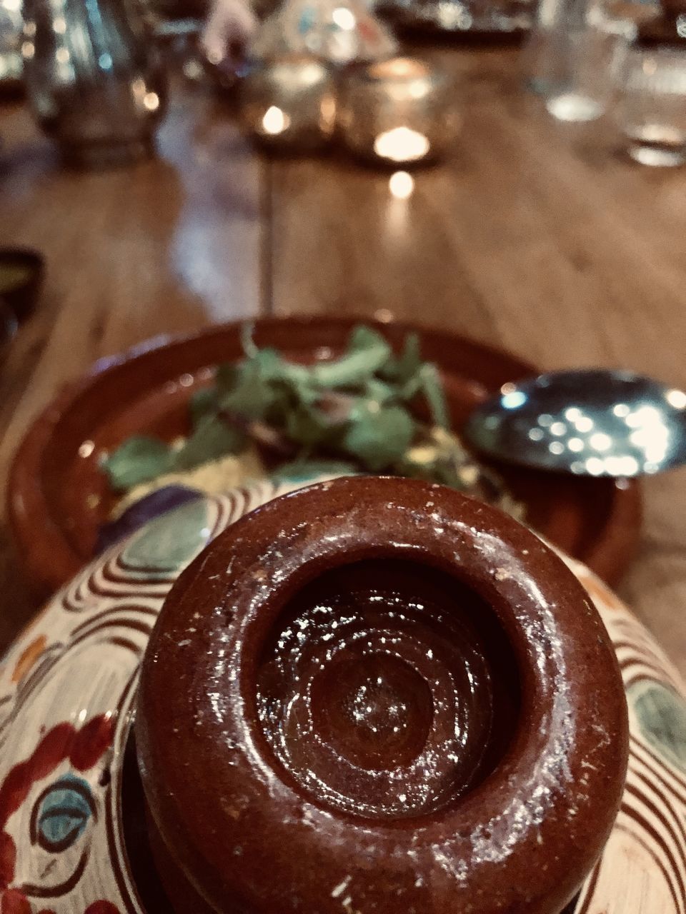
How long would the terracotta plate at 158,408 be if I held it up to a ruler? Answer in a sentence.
It's about 9.8 inches long.
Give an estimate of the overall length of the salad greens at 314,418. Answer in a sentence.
I make the salad greens at 314,418 about 5.6 inches.
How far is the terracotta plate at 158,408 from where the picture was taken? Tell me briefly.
Roughly 18.1 inches.
